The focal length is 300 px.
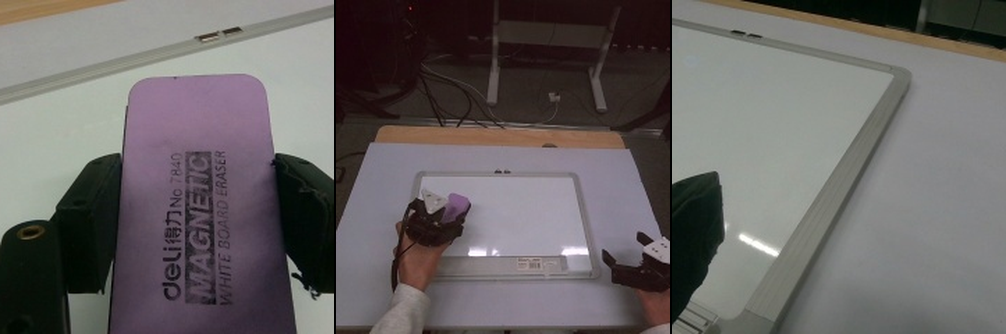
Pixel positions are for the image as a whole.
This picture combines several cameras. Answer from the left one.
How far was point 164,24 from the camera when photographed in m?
0.31

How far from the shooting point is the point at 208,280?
7.7cm

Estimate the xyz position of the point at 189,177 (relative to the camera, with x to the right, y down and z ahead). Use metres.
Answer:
(0.007, 0.003, 0.089)

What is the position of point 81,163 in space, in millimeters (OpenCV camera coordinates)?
(-59, -2, 208)

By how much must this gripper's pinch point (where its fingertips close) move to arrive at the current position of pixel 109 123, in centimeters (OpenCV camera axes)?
(-5.3, -4.0, 11.4)

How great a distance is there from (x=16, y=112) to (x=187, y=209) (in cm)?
19.9

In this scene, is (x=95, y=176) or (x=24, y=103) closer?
(x=95, y=176)

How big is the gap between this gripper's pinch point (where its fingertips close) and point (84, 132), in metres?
0.13

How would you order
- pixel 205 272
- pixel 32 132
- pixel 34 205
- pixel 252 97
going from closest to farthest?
pixel 205 272 < pixel 252 97 < pixel 34 205 < pixel 32 132

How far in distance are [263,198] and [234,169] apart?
0.039 feet

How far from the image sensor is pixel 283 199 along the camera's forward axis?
0.08m

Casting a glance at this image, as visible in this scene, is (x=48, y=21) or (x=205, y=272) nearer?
(x=205, y=272)

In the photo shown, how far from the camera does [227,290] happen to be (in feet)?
0.25

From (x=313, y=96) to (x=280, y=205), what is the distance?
194 millimetres

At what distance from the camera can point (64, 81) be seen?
0.25 meters

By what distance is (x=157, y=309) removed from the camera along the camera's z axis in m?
0.07

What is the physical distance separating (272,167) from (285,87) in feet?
0.61

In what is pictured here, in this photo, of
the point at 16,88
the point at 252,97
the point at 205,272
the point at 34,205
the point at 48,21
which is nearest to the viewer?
the point at 205,272

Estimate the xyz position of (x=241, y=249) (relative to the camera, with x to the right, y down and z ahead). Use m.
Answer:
(0.020, 0.022, 0.081)

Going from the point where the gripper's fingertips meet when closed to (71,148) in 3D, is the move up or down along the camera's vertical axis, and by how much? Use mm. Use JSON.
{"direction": "up", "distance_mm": 21}

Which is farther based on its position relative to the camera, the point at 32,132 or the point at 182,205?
the point at 32,132

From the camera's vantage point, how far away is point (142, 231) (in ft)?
0.27

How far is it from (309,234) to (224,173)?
2.8 centimetres

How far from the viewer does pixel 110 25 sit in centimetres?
30.7

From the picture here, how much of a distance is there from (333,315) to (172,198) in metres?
0.13

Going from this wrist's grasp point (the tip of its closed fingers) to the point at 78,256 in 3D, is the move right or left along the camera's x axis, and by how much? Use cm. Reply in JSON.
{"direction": "left", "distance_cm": 3.1}

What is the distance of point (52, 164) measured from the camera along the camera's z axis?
0.21m
